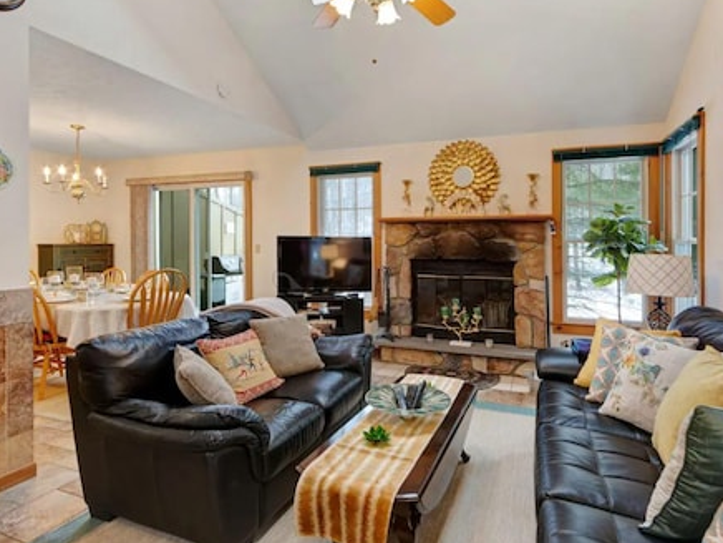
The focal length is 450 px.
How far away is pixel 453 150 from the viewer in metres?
4.65

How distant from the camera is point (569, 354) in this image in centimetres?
272

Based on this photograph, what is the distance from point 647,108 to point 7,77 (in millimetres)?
4704

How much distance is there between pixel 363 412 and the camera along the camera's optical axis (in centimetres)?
219

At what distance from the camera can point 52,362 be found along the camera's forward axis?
12.6 feet

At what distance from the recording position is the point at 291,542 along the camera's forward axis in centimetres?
197

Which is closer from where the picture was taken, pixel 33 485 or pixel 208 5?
pixel 33 485

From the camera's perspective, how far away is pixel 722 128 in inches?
105

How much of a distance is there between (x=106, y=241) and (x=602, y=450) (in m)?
6.58

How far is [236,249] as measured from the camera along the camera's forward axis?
7.36 m

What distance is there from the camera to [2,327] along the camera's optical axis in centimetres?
242

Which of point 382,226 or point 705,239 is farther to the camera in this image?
point 382,226

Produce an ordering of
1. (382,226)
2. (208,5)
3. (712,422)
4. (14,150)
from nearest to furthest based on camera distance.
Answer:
(712,422) < (14,150) < (208,5) < (382,226)

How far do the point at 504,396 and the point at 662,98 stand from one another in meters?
2.92

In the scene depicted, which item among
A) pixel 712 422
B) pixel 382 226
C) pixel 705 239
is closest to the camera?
pixel 712 422

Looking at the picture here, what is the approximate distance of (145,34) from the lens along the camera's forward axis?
3.21 meters

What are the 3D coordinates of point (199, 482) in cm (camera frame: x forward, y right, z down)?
(178, -61, 80)

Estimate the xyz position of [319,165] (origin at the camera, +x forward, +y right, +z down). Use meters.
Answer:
(5.30, -0.49, -1.27)

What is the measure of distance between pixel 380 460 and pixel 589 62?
12.0 feet

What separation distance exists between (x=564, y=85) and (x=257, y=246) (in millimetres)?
3838

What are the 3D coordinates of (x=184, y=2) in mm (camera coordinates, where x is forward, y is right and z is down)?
(3482, -1383, -2119)

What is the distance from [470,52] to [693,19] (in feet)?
5.44

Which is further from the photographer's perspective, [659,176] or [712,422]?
[659,176]
